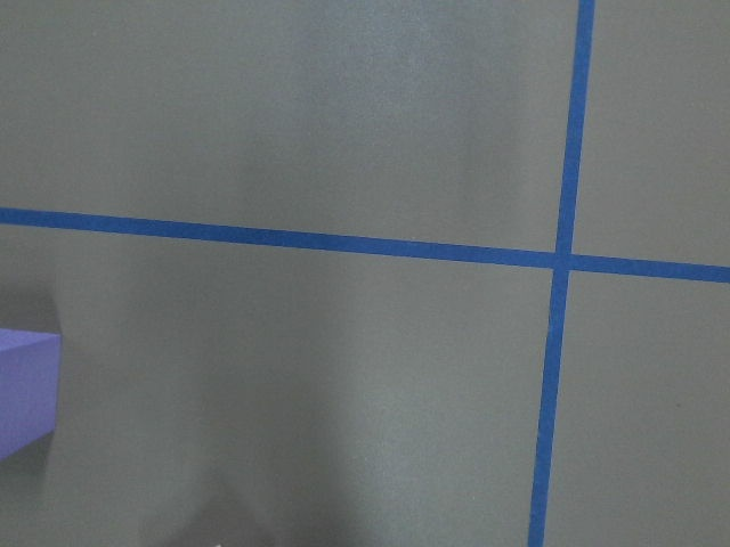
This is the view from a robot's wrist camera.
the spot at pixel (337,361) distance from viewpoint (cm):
33.0
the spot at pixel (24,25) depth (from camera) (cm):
32.5
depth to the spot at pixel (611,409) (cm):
33.1
